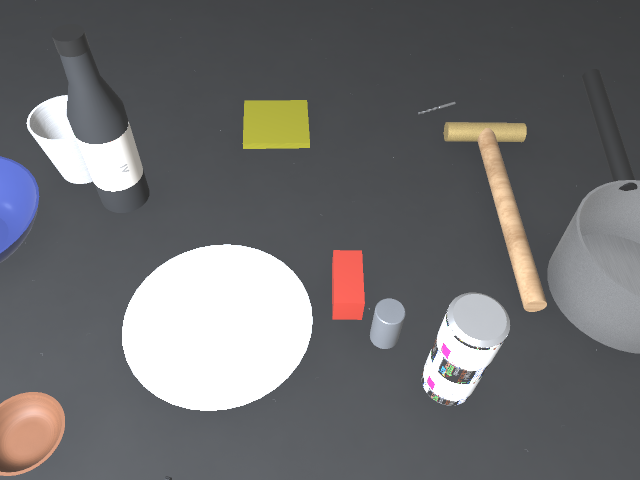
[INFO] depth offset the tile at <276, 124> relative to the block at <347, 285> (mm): 192
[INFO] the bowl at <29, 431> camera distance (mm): 533
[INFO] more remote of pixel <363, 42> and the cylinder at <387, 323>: pixel <363, 42>
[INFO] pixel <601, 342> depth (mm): 615
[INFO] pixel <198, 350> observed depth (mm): 590
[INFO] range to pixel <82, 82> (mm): 568
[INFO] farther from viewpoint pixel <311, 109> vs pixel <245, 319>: pixel <311, 109>
